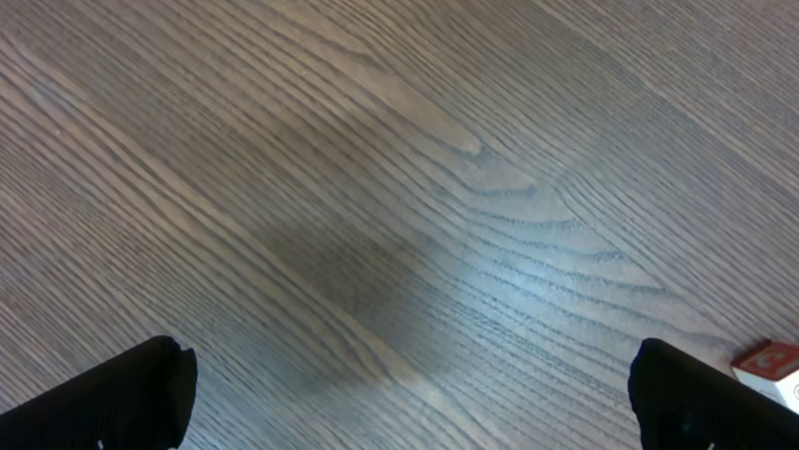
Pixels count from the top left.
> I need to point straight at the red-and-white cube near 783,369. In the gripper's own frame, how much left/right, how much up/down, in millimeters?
right by 199 millimeters; down by 100 millimeters
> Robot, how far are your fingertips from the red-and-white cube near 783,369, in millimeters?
242 millimeters
